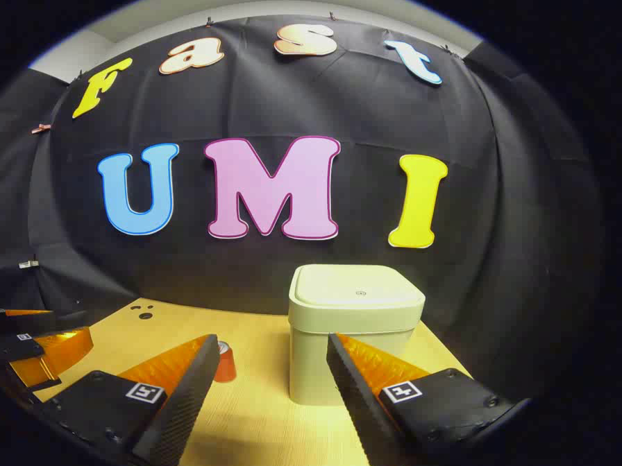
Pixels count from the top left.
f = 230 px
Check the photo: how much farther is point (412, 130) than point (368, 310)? That's about 26.2 centimeters.
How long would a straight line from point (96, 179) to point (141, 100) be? I get 34.2 centimeters.
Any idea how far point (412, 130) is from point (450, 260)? About 46.5 centimeters.
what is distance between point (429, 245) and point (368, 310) Approximately 47.2 centimeters.
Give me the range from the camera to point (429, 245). Roughly 61.9 centimeters from the viewpoint.
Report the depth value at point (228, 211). Looks like 56.7 centimeters.
